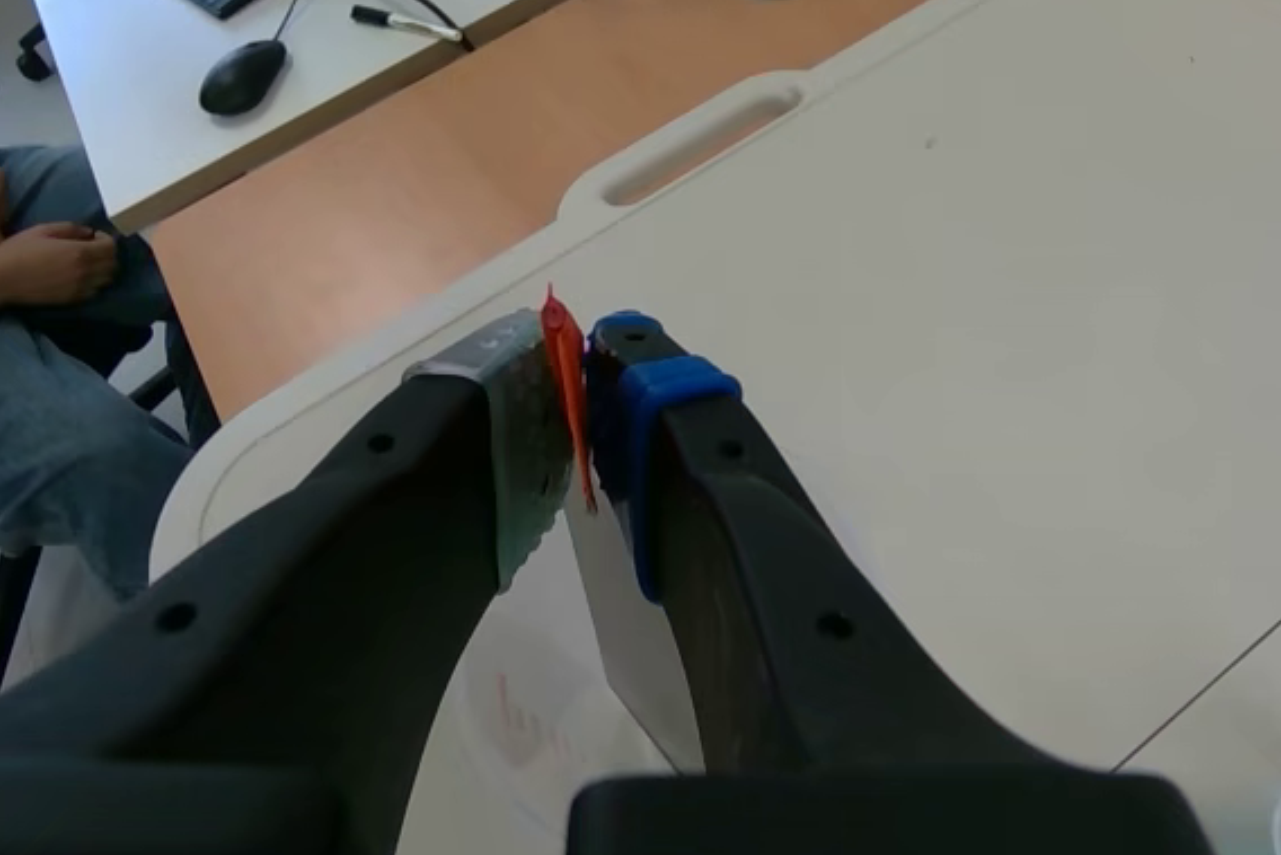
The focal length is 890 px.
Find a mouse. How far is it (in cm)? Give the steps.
Pixel: (240, 80)
Opposite edges: (219, 61), (268, 93)
Apparent size = sqrt((268 - 219)^2 + (93 - 61)^2) = 59 px
Physical size ≈ 5.4 cm
Distance from the camera = focal length * physical size / apparent size = 890 * 5.4 / 59 = 81.5 cm
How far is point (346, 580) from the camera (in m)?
0.08
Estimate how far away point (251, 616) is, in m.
0.06
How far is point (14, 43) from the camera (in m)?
2.24
